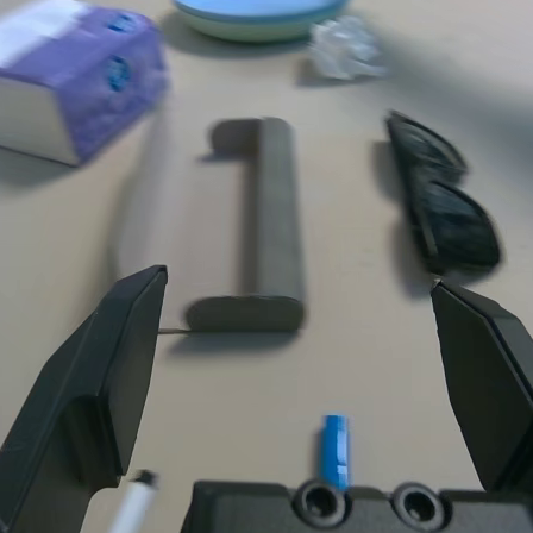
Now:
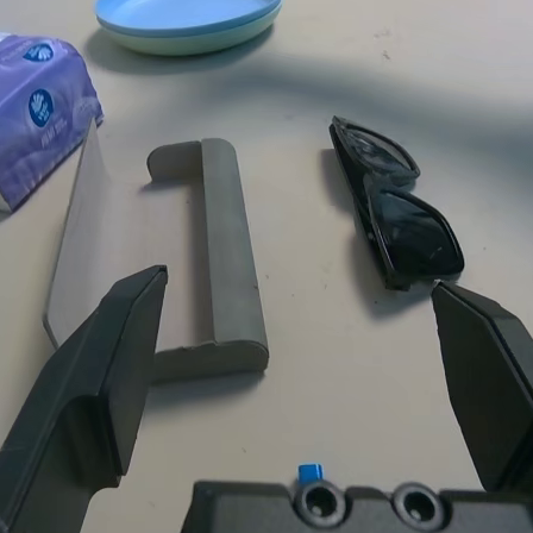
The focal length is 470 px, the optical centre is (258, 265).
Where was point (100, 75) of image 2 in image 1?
[172, 52]
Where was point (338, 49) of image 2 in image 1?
[401, 48]
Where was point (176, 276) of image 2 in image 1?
[224, 237]
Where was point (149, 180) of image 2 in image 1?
[209, 151]
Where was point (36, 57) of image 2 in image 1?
[119, 28]
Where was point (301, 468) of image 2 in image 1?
[328, 418]
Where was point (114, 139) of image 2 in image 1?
[178, 112]
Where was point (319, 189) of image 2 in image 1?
[369, 176]
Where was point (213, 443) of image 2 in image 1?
[246, 388]
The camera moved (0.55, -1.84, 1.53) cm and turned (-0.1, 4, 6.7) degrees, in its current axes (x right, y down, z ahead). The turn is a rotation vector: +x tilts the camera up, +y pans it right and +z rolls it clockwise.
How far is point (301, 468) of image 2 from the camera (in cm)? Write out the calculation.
Same point in image 1: (328, 418)
Lens distortion: small
Without the rotation = (328, 418) rotated by (0.1, -4, -6.7) degrees = (312, 408)
Parallax in y = 408 − 468 = -60 px
Pixels from centre = 408 − 265 = 143 px
Depth = (focal length × move down − pixels from centre × move ahead) ÷ parallax = (470 × (-1.84) − 143 × 1.53) ÷ (-60) = (-864.8 − 218.79) ÷ (-60) = -1083.59 ÷ (-60) = 18.1 cm
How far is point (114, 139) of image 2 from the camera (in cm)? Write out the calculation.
Same point in image 1: (178, 112)
Lens distortion: small
Without the rotation = (178, 112) rotated by (0.1, -4, -6.7) degrees = (126, 121)
Parallax in y = 121 − 139 = -18 px
Pixels from centre = 121 − 265 = -144 px
Depth = (focal length × move down − pixels from centre × move ahead) ÷ parallax = (470 × (-1.84) − (-144) × 1.53) ÷ (-18) = (-864.8 − (-220.32)) ÷ (-18) = -644.48 ÷ (-18) = 35.8 cm
